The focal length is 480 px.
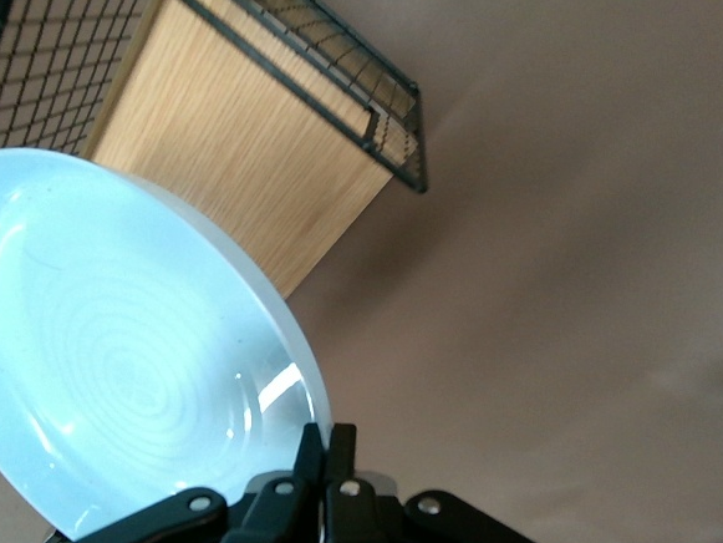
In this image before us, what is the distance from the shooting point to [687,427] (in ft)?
1.791

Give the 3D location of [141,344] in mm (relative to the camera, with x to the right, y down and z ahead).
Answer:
(-85, 28, 186)

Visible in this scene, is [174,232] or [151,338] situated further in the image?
[151,338]

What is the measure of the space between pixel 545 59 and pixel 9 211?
0.378 m

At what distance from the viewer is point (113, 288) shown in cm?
17.8

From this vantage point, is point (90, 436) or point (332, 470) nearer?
point (332, 470)

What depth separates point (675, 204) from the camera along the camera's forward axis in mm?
428

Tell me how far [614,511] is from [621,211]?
432 millimetres

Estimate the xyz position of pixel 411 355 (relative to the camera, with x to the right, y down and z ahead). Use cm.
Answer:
(5.6, 9.5, 54.0)

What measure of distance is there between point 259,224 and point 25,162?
158mm

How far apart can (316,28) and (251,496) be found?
0.972 feet

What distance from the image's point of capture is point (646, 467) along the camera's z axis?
1.915 ft

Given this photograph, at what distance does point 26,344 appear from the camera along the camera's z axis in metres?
0.202

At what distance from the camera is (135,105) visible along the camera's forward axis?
272 millimetres

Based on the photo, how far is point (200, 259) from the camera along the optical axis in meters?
0.155

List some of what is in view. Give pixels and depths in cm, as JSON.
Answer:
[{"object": "plate", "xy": [112, 366], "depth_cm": 19.5}]

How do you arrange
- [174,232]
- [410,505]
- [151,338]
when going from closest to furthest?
[410,505] → [174,232] → [151,338]

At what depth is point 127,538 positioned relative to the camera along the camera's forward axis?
3.87 inches
